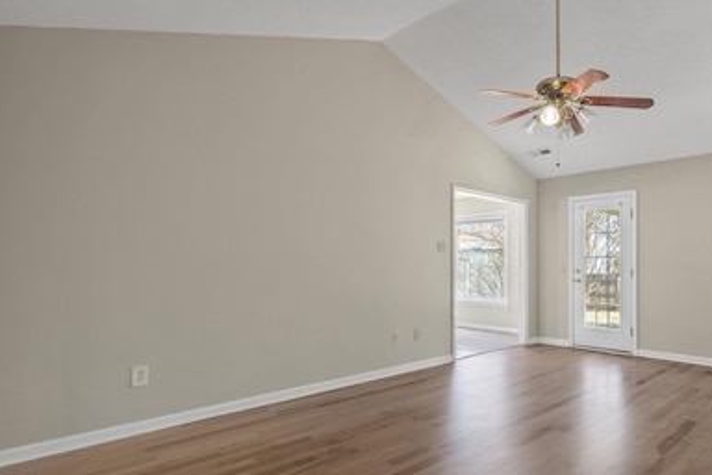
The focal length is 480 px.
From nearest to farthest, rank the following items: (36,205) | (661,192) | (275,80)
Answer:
(36,205) → (275,80) → (661,192)

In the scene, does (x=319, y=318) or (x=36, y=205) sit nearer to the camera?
(x=36, y=205)

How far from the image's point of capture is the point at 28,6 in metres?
3.02

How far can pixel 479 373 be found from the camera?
15.5ft

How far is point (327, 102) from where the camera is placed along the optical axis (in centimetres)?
440

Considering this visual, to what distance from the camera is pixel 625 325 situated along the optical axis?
17.9ft

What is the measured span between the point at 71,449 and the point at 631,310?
5.61 meters

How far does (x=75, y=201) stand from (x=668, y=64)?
14.8ft

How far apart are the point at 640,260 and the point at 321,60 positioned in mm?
4290

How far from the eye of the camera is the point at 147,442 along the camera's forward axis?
3.29m

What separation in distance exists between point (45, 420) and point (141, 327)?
28.2 inches

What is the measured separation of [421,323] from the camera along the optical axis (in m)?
5.01

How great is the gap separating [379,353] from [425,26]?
9.93 ft

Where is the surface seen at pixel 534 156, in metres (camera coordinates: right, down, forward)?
(2.37, -1.05, 5.96)

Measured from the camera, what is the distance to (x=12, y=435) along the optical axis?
3120 mm

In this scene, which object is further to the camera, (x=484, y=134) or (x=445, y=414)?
(x=484, y=134)

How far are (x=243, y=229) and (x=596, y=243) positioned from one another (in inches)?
178

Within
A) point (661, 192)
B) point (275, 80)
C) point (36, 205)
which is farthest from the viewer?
point (661, 192)

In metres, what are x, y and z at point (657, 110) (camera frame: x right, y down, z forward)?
(2.98, -1.26, 4.29)

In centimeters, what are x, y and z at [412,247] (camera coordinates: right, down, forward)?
(63, 12, 494)

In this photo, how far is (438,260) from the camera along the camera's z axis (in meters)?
5.16

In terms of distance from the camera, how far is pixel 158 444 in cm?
324

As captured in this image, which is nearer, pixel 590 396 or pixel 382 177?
pixel 590 396
